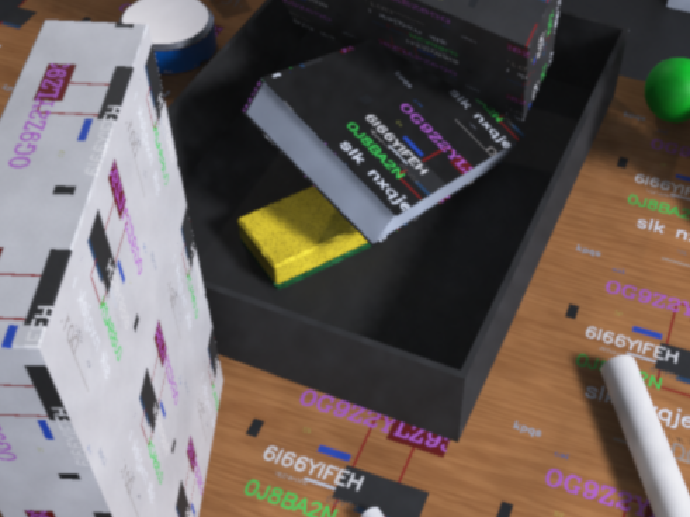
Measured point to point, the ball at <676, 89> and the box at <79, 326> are 60.7 centimeters apart.
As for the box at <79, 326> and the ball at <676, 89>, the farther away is the ball.
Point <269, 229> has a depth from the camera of 75.8 centimeters.
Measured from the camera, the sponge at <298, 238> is 75.2 centimeters away.
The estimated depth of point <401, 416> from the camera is 67.3 centimeters.
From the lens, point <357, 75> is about 75.6 centimeters away.
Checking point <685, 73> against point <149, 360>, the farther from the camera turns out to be point <685, 73>.
